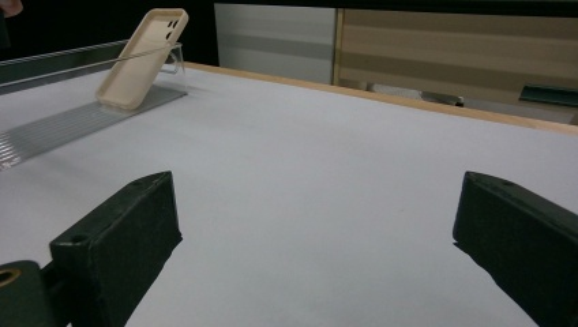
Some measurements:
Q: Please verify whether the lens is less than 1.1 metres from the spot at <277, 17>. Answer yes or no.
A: no
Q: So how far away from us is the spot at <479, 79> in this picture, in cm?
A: 123.2 centimetres
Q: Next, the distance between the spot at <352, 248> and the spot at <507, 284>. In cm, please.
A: 12.5 centimetres
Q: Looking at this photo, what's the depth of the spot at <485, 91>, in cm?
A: 124.5 centimetres
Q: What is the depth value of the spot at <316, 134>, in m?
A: 0.337 metres
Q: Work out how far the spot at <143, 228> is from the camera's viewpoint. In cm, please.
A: 7.5 centimetres
